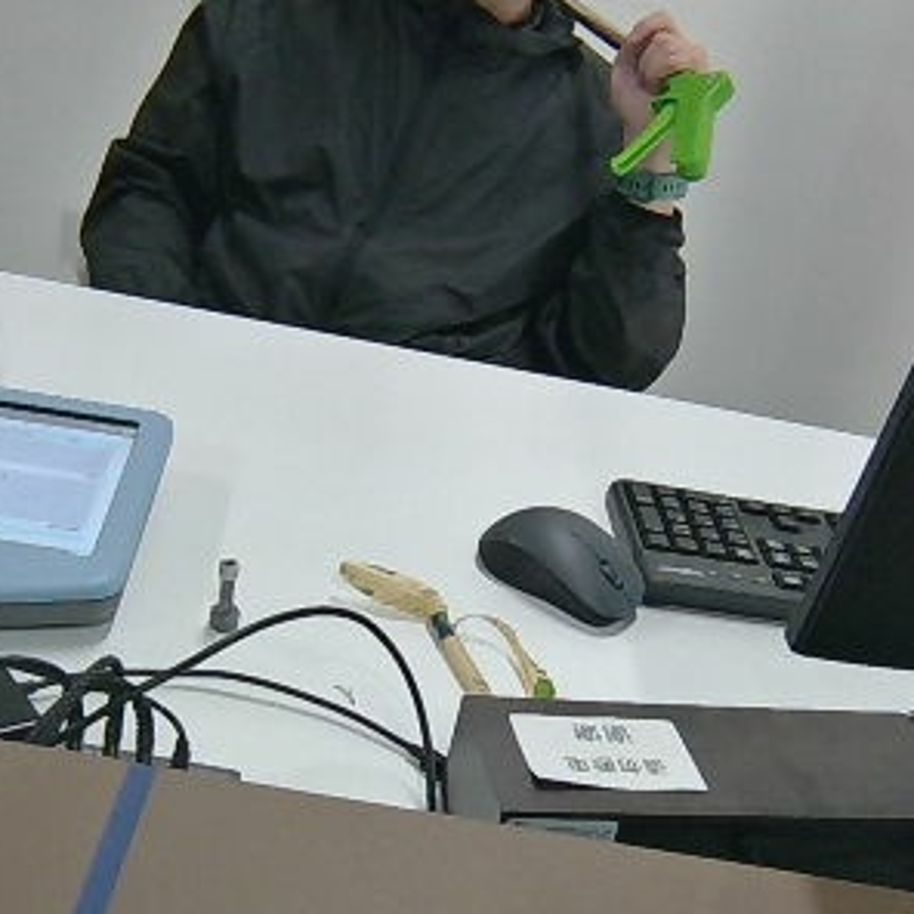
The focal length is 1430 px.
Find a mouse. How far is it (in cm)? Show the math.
Location: (557, 557)
Opposite edges: (496, 526), (640, 598)
Size in the image = sqrt((640 - 496)^2 + (598 - 526)^2) = 161 px
Actual size: about 9.7 cm
Distance = focal length * actual size / size in the image = 1430 * 9.7 / 161 = 86.2 cm
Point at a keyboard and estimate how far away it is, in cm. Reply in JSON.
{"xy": [714, 551], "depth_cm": 91.3}
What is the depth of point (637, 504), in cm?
94.6
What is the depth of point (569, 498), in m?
0.978
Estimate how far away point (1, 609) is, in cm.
71.9
